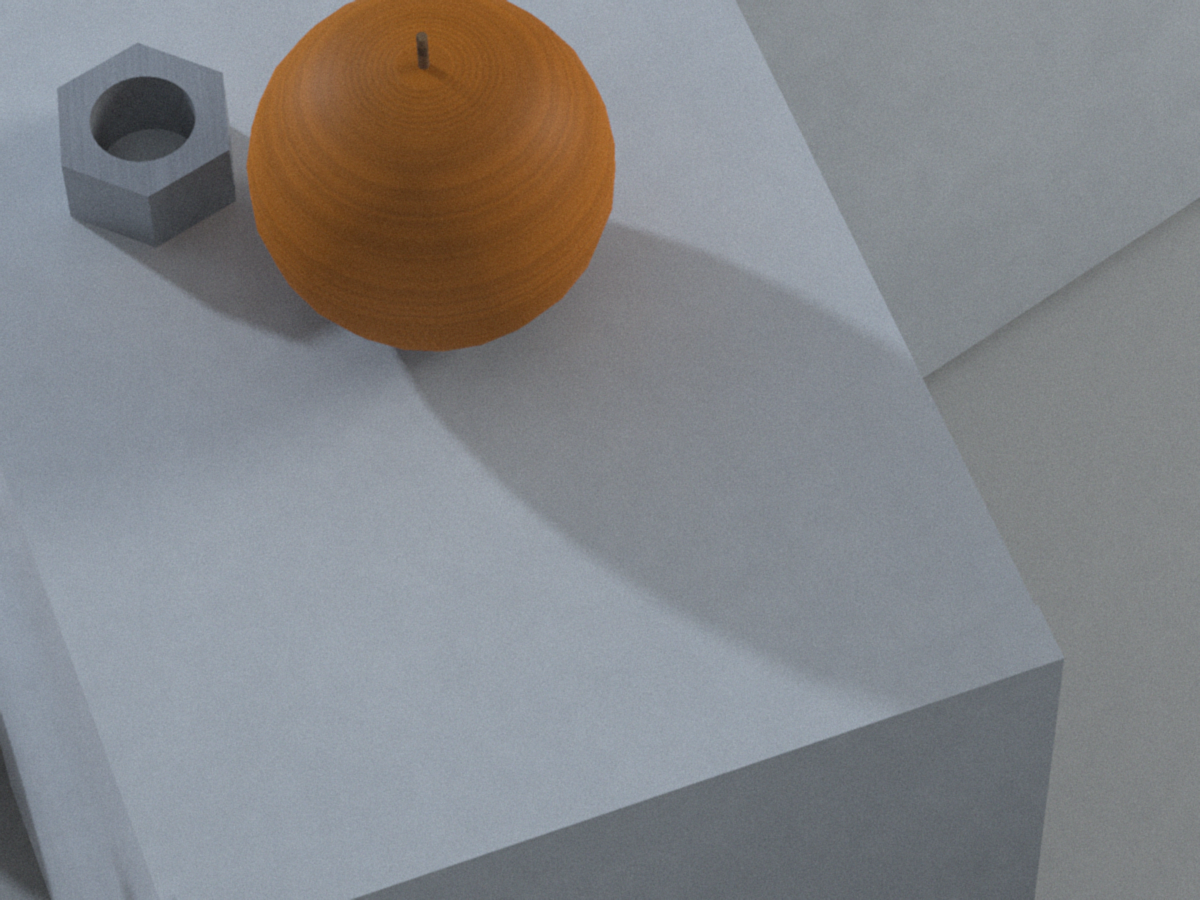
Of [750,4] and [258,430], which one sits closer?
[258,430]

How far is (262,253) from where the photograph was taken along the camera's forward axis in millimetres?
1138

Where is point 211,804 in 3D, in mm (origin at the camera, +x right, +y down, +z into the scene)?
(-84, 76, 1060)

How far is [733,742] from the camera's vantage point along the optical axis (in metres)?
1.07

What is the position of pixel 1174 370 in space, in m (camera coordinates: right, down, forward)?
(0.190, -0.026, 1.627)

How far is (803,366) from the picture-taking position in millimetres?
1119

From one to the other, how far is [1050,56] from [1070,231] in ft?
0.36

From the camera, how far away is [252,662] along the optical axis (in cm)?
107.9

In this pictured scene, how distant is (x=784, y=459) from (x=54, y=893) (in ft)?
1.51

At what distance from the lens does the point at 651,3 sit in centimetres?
117.6

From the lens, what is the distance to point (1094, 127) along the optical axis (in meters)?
1.57

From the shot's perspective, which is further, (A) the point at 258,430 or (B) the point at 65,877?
(B) the point at 65,877

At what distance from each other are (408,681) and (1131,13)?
0.54m

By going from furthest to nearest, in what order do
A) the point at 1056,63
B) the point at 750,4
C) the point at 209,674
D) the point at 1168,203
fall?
the point at 1168,203 > the point at 1056,63 > the point at 750,4 > the point at 209,674

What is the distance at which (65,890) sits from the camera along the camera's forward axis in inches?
56.04

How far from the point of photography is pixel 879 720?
1.07 meters

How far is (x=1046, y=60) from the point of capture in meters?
1.52

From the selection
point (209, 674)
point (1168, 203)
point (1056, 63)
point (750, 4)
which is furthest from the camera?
point (1168, 203)

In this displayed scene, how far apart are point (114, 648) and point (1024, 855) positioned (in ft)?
0.73

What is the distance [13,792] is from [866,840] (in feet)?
1.63

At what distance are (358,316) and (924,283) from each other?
513 millimetres

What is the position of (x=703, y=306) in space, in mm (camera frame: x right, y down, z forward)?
(24, -33, 1128)
